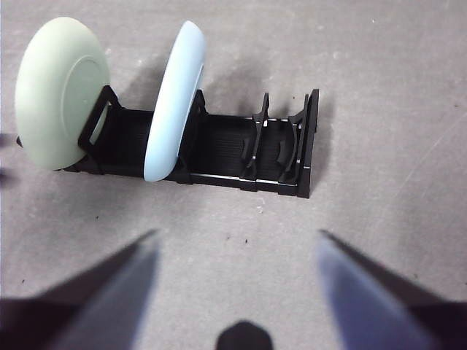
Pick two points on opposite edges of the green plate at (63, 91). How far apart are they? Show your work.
Physical span ≈ 18.0 cm
Edges: (35, 163), (81, 23)
Apparent span = √((81 - 35)² + (163 - 23)²) = 147 px
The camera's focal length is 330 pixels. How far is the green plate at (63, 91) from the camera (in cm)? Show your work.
Depth = focal length × physical span / apparent span = 330 × 18.0 / 147 = 40.4 cm
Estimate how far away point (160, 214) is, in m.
0.456
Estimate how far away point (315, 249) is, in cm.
40.3
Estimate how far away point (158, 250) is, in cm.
43.1
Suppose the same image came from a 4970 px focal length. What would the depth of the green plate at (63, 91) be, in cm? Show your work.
Depth = focal length × physical span / apparent span = 4970 × 18.0 / 147 = 608.6 cm
